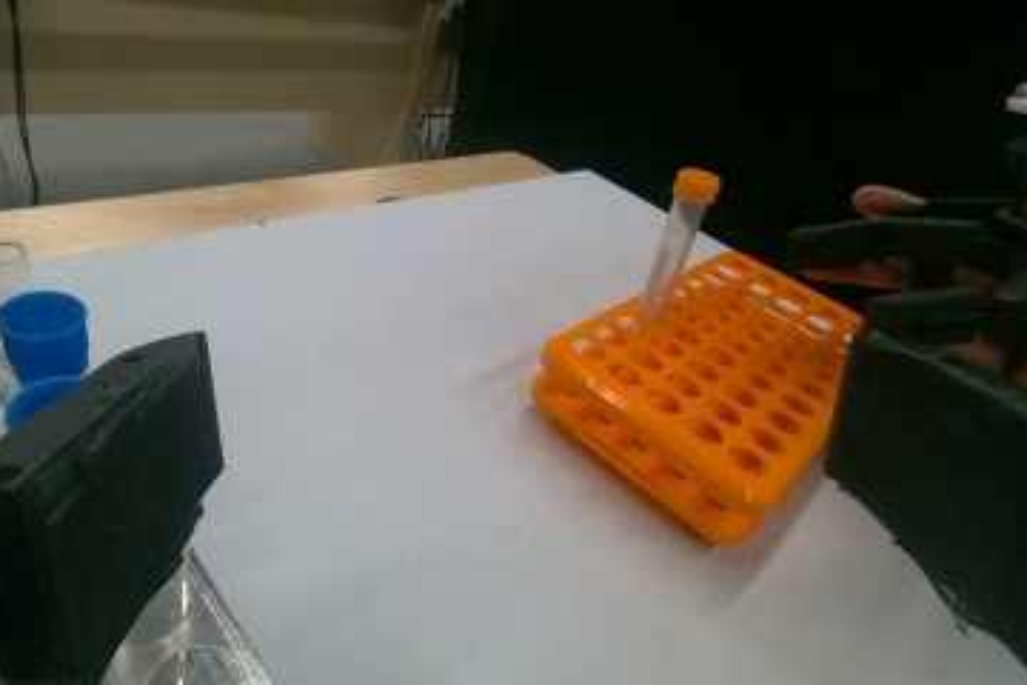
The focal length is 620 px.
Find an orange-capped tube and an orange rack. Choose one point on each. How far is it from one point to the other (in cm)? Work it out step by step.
Orange-capped tube: at (697, 184), depth: about 30.9 cm
Orange rack: at (694, 392), depth: about 30.9 cm
Offset across the image: about 10.4 cm
Depth offset = 30.9 - 30.9 = 0.0 cm
Distance = sqrt(offset across the image^2 + depth offset^2) = sqrt(10.4^2 + 0.0^2) = 10.4 cm
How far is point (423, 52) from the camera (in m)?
1.787
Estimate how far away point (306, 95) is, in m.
1.700
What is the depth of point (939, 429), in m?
0.074
